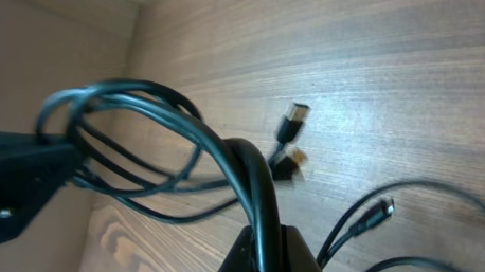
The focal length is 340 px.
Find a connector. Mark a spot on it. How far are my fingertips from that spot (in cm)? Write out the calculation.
Where the fingertips would meet: at (272, 242), depth ~ 9.5 cm
Connector: at (380, 212), depth ~ 34.6 cm
Forward = object depth - fingertip depth = 34.6 - 9.5 = 25.1 cm
Right of the fingertips ~ 10.9 cm
Down from the fingertips ~ 6.2 cm
Straight-line distance = sqrt(forward**2 + right**2 + down**2) = sqrt(25.1**2 + 10.9**2 + 6.2**2) = 28.1 cm
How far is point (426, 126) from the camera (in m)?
0.332
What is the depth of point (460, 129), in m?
0.310
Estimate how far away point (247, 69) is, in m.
0.556
